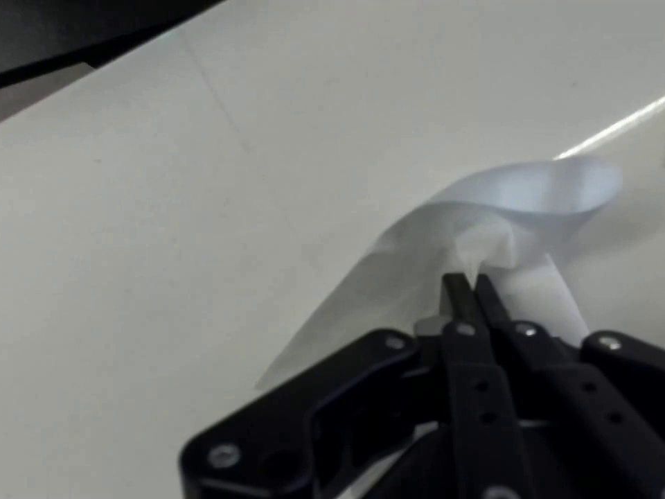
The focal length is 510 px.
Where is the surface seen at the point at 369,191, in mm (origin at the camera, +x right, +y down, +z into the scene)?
(13, -19, 170)

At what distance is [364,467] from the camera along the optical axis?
112mm

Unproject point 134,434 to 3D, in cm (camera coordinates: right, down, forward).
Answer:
(-6.6, 6.2, 17.6)

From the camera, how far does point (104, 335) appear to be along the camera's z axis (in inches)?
6.85

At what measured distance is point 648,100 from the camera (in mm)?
165

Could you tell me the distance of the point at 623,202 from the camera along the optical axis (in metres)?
0.168

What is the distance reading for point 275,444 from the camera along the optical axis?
8.9cm

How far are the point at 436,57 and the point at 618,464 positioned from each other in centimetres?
13.4

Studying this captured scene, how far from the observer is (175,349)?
174 mm

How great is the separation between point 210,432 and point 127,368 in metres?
0.094

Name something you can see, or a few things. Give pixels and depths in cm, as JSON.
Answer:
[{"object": "countertop", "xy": [132, 278], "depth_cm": 17.3}]

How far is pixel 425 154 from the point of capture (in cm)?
16.8

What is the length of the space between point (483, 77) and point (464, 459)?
131mm

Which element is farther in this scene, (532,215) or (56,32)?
(56,32)

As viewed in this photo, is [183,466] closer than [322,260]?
Yes

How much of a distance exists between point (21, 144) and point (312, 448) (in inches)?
5.61

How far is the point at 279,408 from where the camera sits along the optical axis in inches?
3.85
